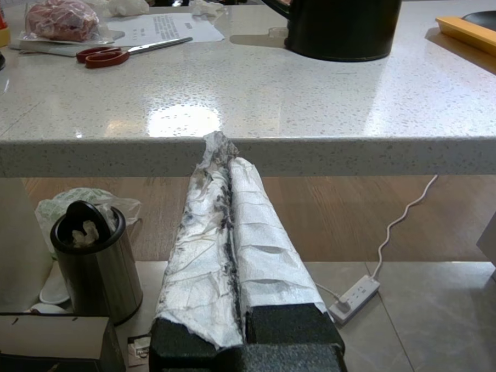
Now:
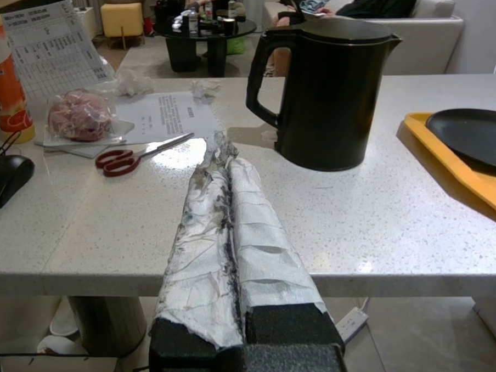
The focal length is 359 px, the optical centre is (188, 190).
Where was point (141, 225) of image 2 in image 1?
[126, 101]
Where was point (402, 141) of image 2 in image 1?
[432, 41]
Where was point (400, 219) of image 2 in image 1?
[443, 94]
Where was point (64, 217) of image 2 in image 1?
[33, 97]
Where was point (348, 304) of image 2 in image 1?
[358, 273]
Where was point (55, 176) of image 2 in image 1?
[28, 70]
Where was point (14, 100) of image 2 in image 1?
out of view
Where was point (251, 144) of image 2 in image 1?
[256, 45]
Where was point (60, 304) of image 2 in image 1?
[51, 270]
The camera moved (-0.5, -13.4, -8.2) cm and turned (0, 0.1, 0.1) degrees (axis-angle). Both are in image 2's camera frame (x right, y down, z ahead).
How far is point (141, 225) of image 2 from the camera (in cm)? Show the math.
Match in image 1: (126, 101)
Lens distortion: small
Without the rotation = (126, 101) rotated by (0, -0.1, -0.1) degrees = (125, 101)
Parallax in y = 101 - 225 = -124 px
Pixels from centre = 101 - 190 = -89 px
Depth = (focal length * move down - pixels from centre * move ahead) / parallax = (359 * (-13.4) - (-89) * (-8.2)) / (-124) = (-4810.6 - 729.8) / (-124) = -5540.4 / (-124) = 44.7 cm
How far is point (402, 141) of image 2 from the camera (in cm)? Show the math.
Match in image 1: (432, 41)
Lens distortion: too large to triangulate
Depth ≈ 59.4 cm
